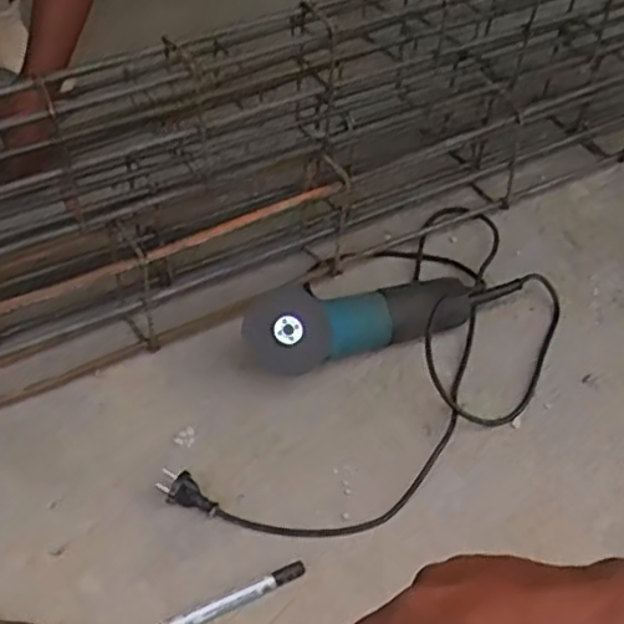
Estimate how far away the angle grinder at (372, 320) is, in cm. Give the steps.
Edges: (244, 344), (462, 281)
Actual span ≈ 25.4 cm
Span in the image = √((462 - 244)² + (344 - 281)²) = 227 px
Focal length ≈ 780 px
Distance from the camera = focal length · actual span / span in the image = 780 · 25.4 / 227 = 87.3 cm
